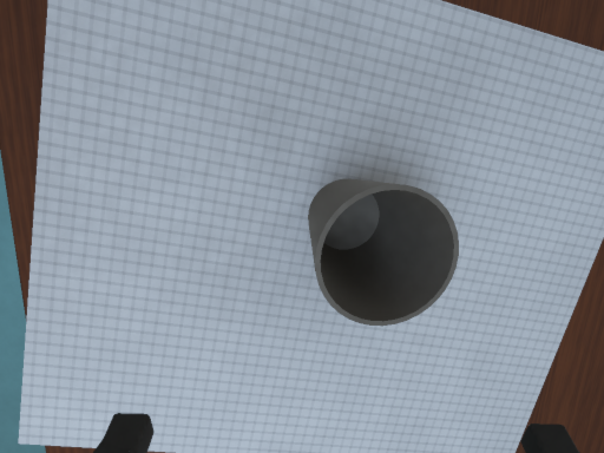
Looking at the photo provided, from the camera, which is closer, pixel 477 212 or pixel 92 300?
pixel 92 300

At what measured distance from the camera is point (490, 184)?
12.80 inches

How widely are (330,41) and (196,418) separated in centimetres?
30.9

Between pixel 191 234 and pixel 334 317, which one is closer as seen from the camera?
pixel 191 234

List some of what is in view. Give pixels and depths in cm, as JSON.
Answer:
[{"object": "cup", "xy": [381, 249], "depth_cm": 29.8}]

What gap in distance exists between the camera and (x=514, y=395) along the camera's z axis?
388 mm

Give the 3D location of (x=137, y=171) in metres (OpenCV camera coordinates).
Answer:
(-0.112, -0.037, 0.282)

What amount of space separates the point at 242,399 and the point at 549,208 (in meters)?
0.30

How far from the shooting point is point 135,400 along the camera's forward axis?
0.33 metres

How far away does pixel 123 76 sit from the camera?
0.869ft

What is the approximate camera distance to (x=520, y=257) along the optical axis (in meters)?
0.35

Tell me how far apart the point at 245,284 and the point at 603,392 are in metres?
0.37

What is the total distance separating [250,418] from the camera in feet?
1.15

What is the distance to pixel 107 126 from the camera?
0.27 meters

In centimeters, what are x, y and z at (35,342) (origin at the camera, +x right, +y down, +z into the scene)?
(-19.5, 8.5, 30.3)

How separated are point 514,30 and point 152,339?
351 millimetres

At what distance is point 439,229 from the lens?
238 millimetres

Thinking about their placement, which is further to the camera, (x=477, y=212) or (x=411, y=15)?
(x=477, y=212)
